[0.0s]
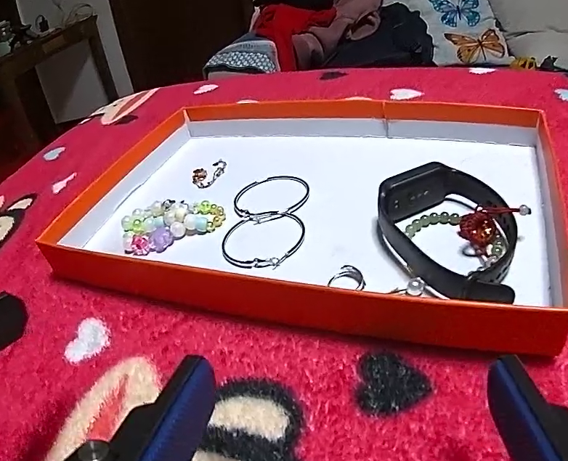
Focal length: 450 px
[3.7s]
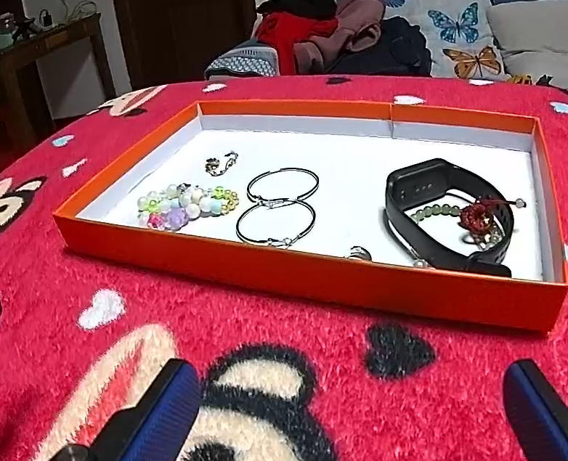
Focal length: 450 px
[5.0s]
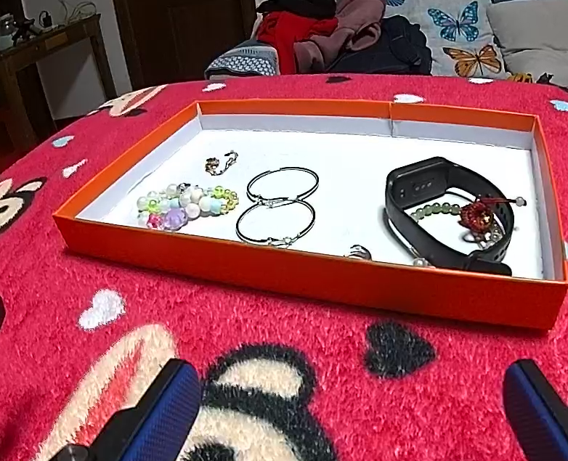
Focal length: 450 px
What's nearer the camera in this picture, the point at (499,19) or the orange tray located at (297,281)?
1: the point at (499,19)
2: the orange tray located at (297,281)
2
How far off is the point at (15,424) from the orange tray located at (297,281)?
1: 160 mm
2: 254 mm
1
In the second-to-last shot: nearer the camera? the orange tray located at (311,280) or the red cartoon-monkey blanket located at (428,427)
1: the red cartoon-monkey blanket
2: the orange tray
1
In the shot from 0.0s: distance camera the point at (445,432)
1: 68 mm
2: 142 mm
2
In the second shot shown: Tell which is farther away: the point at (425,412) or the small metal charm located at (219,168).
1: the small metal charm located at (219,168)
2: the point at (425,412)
1
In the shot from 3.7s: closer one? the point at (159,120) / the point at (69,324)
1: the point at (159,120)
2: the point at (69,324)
2
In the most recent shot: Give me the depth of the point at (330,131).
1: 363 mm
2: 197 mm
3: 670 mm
1
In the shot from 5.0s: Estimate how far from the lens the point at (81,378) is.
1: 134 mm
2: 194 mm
2
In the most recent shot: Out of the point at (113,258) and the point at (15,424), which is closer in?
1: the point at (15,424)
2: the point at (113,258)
1
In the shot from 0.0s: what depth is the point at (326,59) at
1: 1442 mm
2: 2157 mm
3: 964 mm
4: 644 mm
1
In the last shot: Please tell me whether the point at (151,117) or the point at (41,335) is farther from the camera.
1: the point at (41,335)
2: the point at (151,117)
2
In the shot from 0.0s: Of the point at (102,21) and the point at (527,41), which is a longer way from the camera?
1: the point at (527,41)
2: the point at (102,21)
2
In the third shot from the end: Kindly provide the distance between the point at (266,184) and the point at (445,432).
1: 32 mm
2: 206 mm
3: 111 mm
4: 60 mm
2
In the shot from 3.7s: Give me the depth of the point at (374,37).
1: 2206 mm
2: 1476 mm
2
